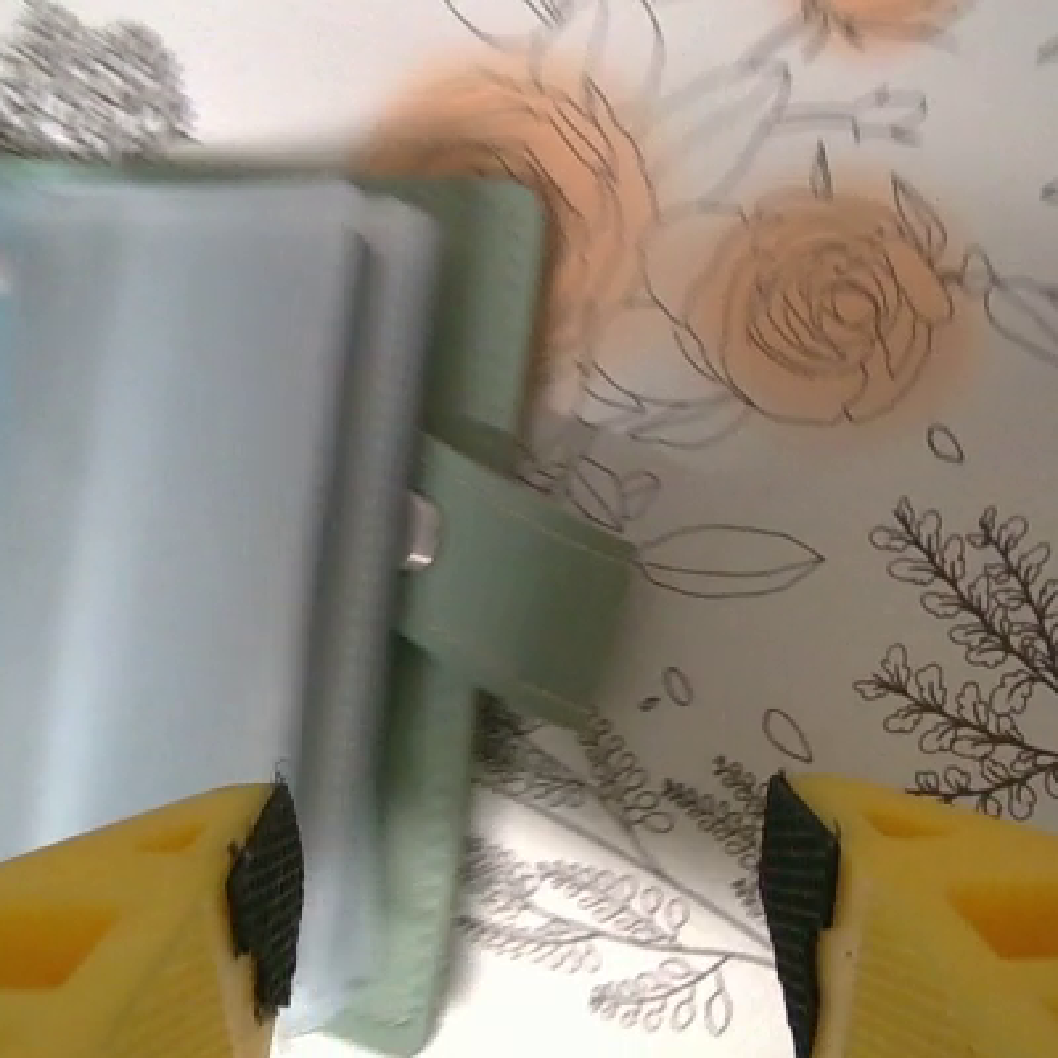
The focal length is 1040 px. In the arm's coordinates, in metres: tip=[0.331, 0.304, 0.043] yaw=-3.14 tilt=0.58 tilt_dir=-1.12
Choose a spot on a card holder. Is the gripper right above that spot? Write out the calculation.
Card holder: at (56, 453)
Where the gripper would land: (598, 752)
Error right in the image ≈ -0.068 m
Error up in the image ≈ 0.037 m
Image right, in the arm's axes = (cos(yaw), sin(yaw)) = (cos(-3.14), sin(-3.14)) = (-1.000, -0.002)
Image up, in the arm's axes = (-sin(yaw), cos(yaw)) = (0.002, -1.000)
Move = error right × image right + error up × image up = -0.068 × (-1.000, -0.002) + 0.037 × (0.002, -1.000) = (0.068, -0.037) m
New position = tip + move = (0.331, 0.304) + (0.068, -0.037) = (0.399, 0.267) m
Length of the move = √(0.068² + (-0.037)²) = 0.077 m
Lined up (within 0.02 m)? 0.077 ≥ 0.02, so no
